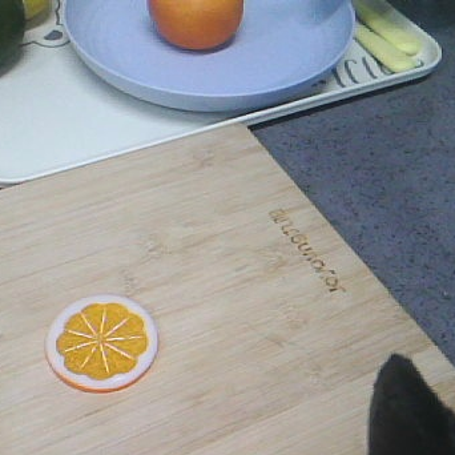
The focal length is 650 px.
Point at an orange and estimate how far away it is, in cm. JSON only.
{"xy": [197, 25], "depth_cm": 49.0}
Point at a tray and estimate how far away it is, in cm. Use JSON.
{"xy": [44, 119], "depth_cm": 46.9}
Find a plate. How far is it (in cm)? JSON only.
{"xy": [289, 43], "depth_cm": 53.5}
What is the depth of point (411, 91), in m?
0.50
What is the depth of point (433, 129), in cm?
46.1
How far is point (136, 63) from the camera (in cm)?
51.5
